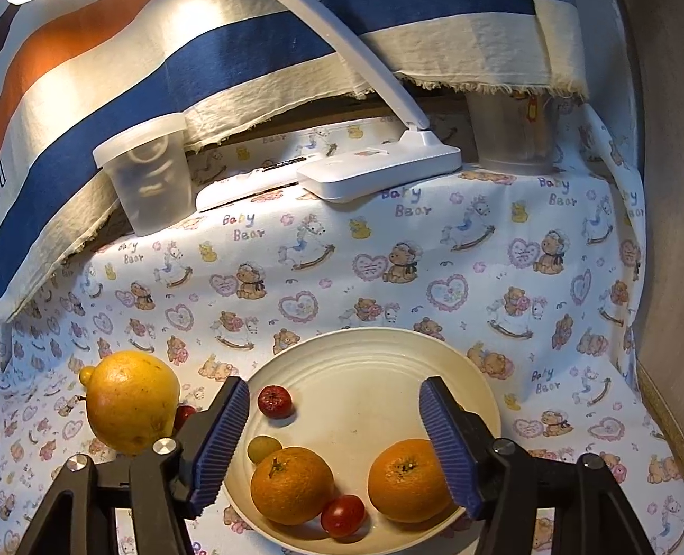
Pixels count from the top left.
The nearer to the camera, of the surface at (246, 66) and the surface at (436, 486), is the surface at (436, 486).
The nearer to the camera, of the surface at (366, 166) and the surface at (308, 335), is the surface at (366, 166).
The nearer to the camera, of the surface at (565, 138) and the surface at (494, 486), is the surface at (494, 486).
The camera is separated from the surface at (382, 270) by 267 mm.
